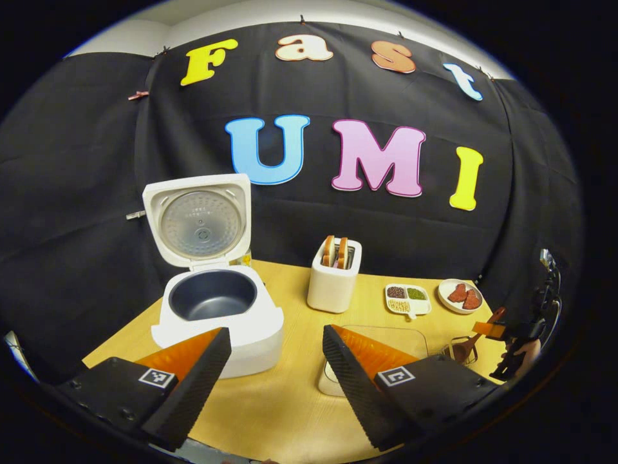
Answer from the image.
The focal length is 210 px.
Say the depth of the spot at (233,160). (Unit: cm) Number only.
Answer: 73.1
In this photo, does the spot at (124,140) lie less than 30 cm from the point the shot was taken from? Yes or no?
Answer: no
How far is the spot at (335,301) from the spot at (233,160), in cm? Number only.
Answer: 68.4
